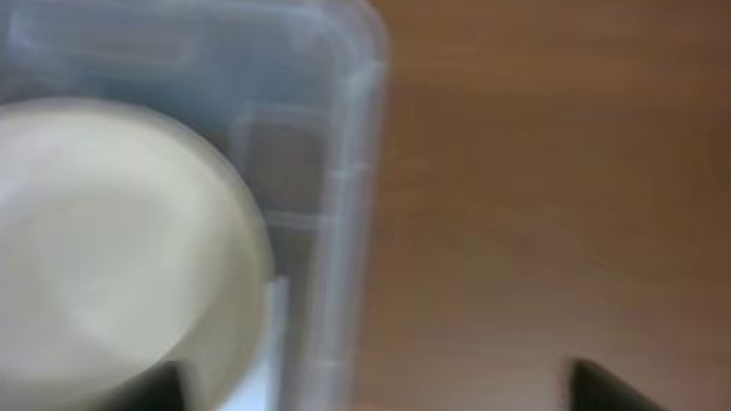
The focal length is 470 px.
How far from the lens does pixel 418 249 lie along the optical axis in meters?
0.34

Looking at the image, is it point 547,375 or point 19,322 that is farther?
point 547,375

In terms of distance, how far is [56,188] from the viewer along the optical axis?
29.5cm

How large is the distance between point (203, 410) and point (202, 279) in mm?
85

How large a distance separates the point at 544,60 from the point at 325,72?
0.19 meters

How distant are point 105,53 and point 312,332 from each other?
0.699ft

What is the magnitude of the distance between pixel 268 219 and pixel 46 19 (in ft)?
0.55

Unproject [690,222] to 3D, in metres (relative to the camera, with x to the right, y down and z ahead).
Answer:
(0.245, 0.013, 0.345)

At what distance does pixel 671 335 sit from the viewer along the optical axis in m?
0.34

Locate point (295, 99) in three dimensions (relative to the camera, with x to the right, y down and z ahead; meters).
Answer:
(-0.049, -0.075, 0.329)

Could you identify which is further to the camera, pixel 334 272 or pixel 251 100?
pixel 334 272

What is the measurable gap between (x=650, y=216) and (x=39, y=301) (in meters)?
0.43

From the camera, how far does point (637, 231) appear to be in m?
0.34

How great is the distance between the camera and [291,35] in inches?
8.98

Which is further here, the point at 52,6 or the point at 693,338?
the point at 693,338

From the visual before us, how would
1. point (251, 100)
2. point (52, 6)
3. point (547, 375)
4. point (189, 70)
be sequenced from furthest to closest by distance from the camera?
1. point (547, 375)
2. point (251, 100)
3. point (189, 70)
4. point (52, 6)

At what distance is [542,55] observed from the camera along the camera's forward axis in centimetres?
35.4

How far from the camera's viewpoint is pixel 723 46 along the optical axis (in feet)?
1.19

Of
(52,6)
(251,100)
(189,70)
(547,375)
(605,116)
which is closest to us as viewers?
(52,6)

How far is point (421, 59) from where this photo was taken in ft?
1.15

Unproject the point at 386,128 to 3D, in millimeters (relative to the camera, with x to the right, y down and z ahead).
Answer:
(16, -57, 344)

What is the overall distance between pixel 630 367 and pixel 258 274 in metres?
0.27

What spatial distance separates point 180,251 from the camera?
30.4 centimetres
